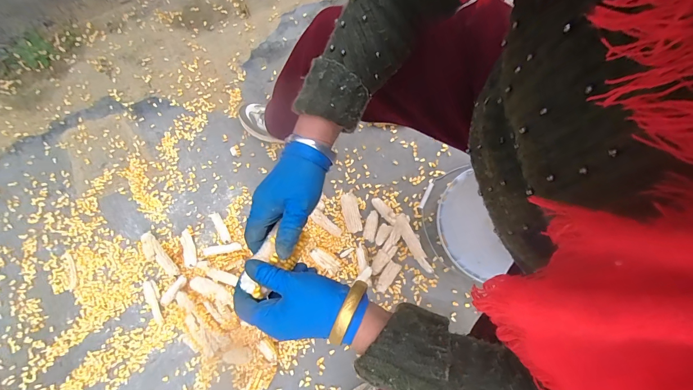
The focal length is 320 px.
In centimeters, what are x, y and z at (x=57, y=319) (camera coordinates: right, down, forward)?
(-71.5, 30.8, 78.4)

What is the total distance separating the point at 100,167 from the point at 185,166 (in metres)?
0.245

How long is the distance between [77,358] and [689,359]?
41.51 inches

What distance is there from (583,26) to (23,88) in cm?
140.9

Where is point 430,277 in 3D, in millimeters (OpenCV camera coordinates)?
(208, 206, 788)

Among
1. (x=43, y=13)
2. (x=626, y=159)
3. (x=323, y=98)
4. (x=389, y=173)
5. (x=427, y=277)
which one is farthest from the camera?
(x=43, y=13)

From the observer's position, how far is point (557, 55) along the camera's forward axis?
0.650 ft

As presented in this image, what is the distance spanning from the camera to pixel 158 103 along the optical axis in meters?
0.949

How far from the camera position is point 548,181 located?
9.18 inches

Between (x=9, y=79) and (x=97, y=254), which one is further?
(x=9, y=79)

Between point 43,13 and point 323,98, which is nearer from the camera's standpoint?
point 323,98

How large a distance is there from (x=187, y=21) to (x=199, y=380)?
3.441 feet

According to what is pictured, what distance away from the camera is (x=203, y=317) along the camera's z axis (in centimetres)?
74.3

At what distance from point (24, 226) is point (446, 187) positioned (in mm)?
1136

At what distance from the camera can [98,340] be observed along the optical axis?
0.767m

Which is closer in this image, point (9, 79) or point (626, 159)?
point (626, 159)

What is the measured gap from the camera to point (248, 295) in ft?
1.051

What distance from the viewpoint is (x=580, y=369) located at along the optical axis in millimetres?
154

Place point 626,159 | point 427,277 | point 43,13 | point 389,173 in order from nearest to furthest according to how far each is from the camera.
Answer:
point 626,159 → point 427,277 → point 389,173 → point 43,13

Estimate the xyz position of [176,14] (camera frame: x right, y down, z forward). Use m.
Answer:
(-0.548, -0.583, 1.035)

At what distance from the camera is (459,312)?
0.771m

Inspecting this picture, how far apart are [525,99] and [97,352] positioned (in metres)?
1.001

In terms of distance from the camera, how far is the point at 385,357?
0.266 metres
